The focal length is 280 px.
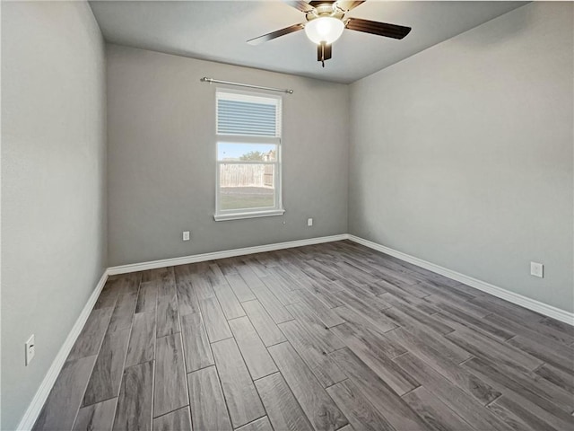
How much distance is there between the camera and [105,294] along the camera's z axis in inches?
109

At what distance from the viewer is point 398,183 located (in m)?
3.88

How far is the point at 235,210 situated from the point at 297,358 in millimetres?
2572

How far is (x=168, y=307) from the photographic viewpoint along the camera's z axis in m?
2.52

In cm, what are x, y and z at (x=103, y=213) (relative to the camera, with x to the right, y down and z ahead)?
(-202, -2, 308)

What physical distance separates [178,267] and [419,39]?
12.7ft

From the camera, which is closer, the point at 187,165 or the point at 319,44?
the point at 319,44

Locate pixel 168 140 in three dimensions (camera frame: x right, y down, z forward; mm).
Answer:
(-1477, -931, 3467)

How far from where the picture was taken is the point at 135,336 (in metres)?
2.08

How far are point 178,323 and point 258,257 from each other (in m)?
1.80

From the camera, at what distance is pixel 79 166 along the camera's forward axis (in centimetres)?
215

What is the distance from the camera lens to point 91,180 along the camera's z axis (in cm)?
255

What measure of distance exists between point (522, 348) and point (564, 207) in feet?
4.02

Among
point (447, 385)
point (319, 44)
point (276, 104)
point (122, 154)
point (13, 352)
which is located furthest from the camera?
point (276, 104)

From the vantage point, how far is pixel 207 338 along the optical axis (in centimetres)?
206

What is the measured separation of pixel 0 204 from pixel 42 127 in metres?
0.60

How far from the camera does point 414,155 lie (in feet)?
11.8

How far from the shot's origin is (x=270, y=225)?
168 inches

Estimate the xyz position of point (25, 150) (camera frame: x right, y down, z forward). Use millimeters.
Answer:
(-1235, -307, 1317)

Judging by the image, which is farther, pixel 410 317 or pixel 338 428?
pixel 410 317

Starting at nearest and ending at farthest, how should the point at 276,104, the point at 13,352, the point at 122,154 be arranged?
1. the point at 13,352
2. the point at 122,154
3. the point at 276,104

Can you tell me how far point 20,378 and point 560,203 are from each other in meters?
3.71
